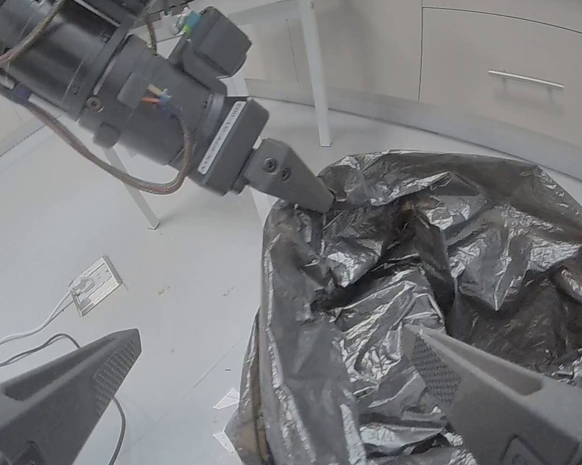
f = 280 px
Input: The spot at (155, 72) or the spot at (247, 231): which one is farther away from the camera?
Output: the spot at (247, 231)
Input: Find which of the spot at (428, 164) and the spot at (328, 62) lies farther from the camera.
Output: the spot at (328, 62)
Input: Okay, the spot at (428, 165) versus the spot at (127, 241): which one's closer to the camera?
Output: the spot at (428, 165)
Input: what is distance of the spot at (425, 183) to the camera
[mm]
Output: 170 mm
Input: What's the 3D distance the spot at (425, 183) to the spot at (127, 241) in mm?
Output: 641 mm
